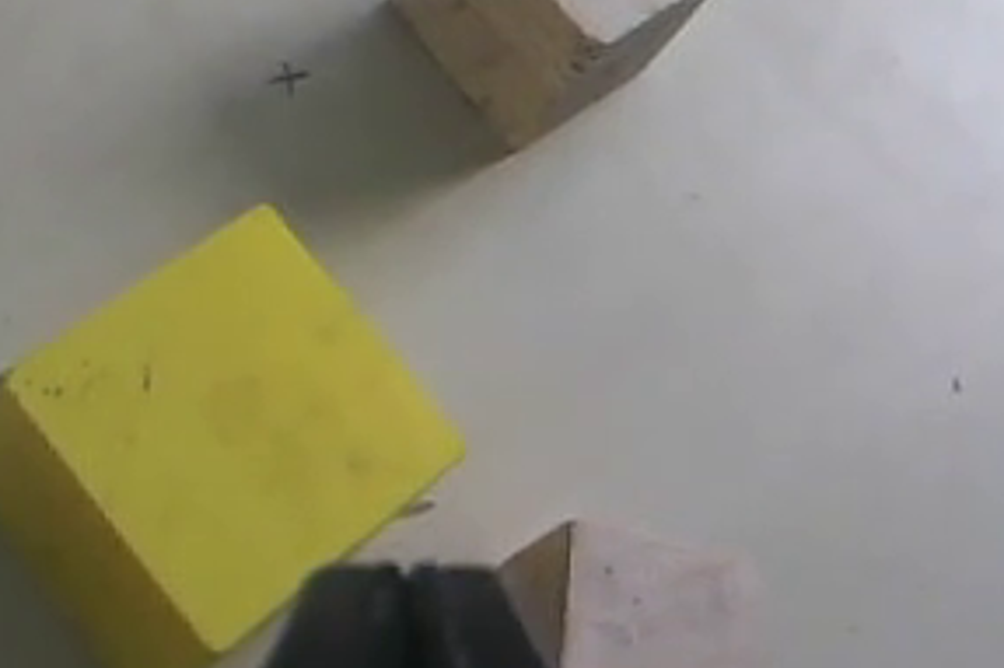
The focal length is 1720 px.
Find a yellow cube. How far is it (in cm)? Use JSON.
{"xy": [225, 428], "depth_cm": 29.5}
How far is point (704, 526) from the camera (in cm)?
38.6
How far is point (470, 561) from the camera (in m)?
0.36
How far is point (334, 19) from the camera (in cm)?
41.4
